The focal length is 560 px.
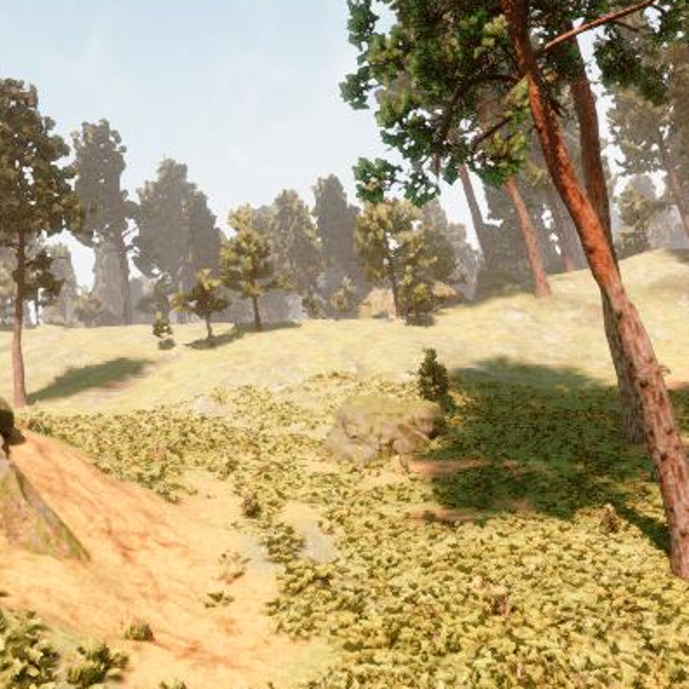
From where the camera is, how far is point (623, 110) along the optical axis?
7725 cm

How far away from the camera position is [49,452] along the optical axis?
15968 mm

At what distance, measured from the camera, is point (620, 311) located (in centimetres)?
1426

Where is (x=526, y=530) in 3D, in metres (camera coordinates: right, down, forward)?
(5.22, 5.24, 16.88)

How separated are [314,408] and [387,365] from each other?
8482 millimetres

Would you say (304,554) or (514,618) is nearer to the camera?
(514,618)

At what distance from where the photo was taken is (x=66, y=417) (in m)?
34.7

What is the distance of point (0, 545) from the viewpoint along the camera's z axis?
12.3m

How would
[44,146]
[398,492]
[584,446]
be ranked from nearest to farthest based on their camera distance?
1. [398,492]
2. [584,446]
3. [44,146]

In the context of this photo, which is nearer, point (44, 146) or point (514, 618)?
point (514, 618)

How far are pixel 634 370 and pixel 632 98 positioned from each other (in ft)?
255

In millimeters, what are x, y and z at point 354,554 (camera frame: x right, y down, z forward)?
(254, 5731, 16203)

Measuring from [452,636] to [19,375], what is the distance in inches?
1446

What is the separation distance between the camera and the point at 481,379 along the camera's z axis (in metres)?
38.2

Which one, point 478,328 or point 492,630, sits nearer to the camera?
point 492,630

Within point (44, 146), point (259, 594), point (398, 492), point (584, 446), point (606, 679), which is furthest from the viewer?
point (44, 146)

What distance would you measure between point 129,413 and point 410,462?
66.7 ft

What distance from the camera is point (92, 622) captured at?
36.6ft

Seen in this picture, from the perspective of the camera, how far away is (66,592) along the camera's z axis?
458 inches

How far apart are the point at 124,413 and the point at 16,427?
20332mm

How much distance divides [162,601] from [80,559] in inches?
81.7

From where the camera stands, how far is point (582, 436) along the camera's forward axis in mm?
26324

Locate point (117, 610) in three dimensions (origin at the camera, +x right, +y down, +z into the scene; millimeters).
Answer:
(-4654, 5326, 11835)
